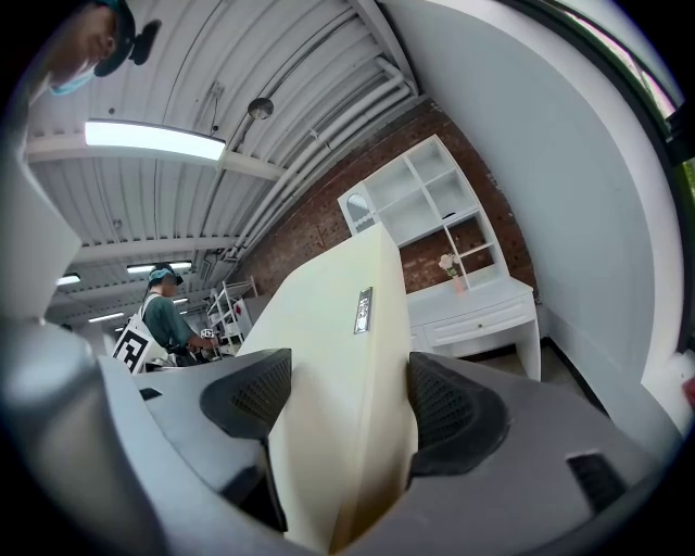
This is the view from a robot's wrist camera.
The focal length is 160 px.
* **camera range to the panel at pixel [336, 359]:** 0.09m
